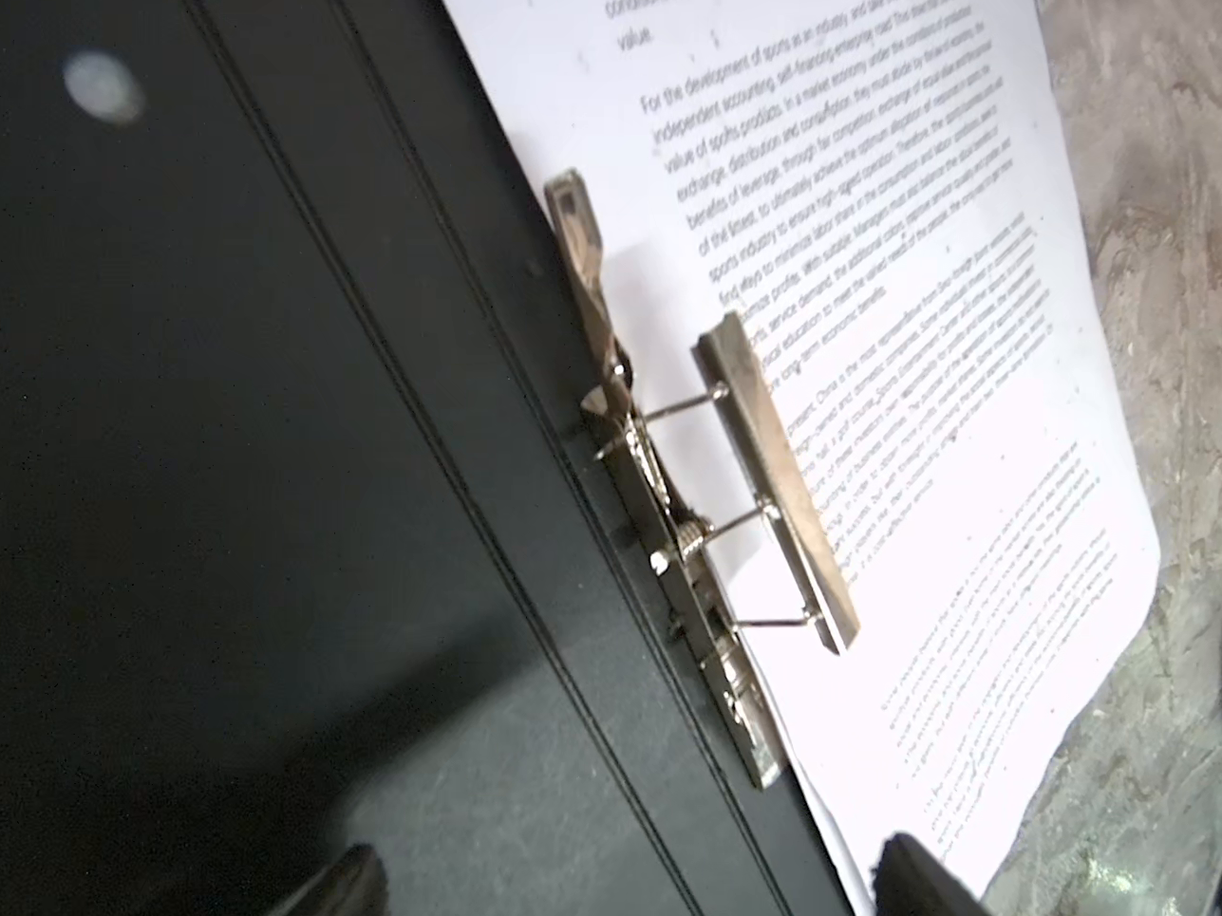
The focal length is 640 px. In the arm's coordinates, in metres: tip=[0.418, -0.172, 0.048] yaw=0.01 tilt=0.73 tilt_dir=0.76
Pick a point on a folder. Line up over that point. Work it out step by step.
Folder: at (132, 514)
Going straight down, the gripper lands at: (527, 798)
Offset right in the picture ~ -0.059 m
Offset up in the picture ~ 0.051 m
Picture right, in the arm's axes = (cos(yaw), sin(yaw)) = (cos(0.01), sin(0.01)) = (1.000, 0.010)
Picture up, in the arm's axes = (-sin(yaw), cos(yaw)) = (-0.010, 1.000)
Move = offset right * picture right + offset up * picture up = -0.059 * (1.000, 0.010) + 0.051 * (-0.010, 1.000) = (-0.060, 0.050) m
Goal = tip + move = (0.418, -0.172) + (-0.060, 0.050) = (0.358, -0.122) m
Distance to move = sqrt((-0.060)**2 + 0.050**2) = 0.078 m
Already lined up (within 0.02 m)? 0.078 >= 0.02, so no
